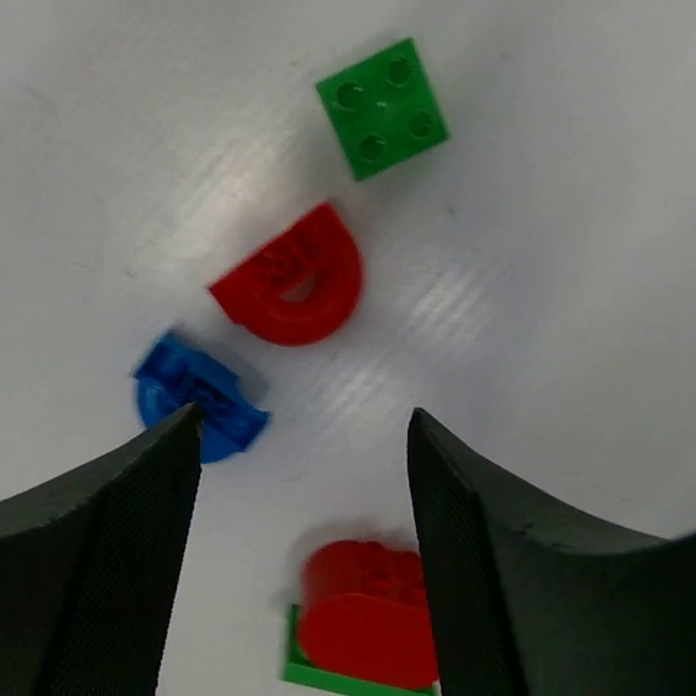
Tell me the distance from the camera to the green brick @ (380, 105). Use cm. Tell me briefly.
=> About 16.7 cm.
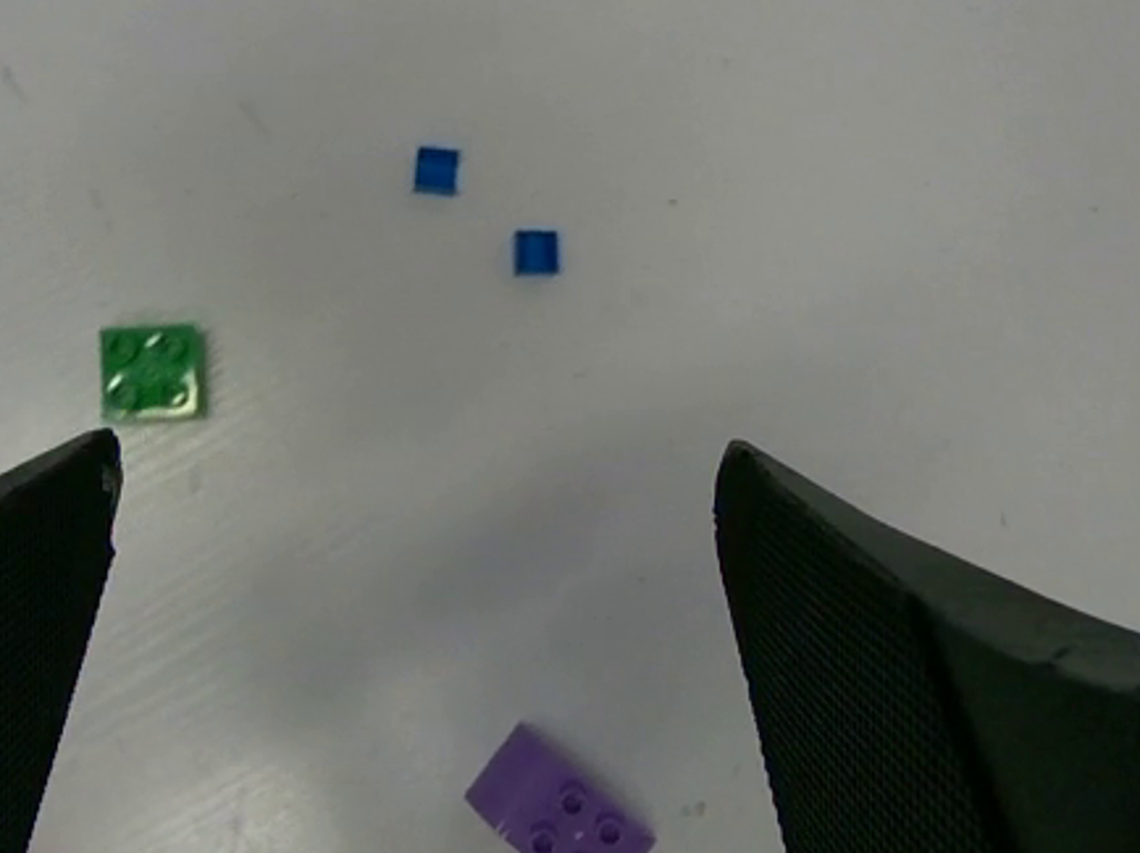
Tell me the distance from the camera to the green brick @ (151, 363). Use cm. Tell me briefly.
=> About 34.4 cm.
